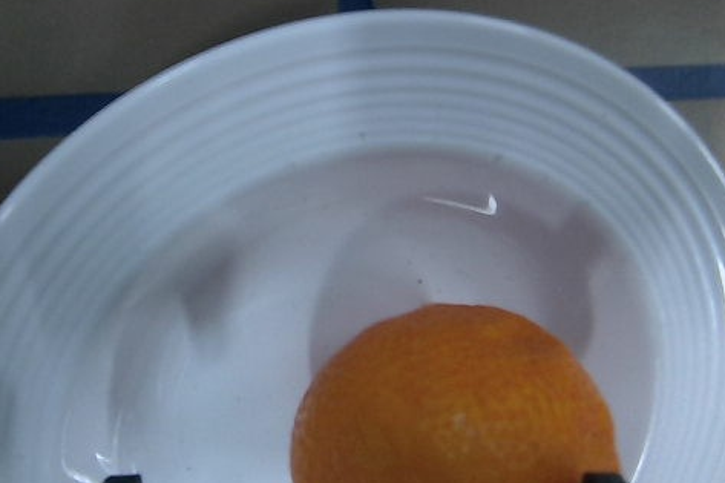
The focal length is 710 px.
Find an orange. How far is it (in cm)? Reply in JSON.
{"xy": [452, 430], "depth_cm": 13.8}
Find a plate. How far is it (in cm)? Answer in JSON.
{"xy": [322, 177], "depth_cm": 15.9}
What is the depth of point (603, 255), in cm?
18.0
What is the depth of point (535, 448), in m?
0.14
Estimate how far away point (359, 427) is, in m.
0.15
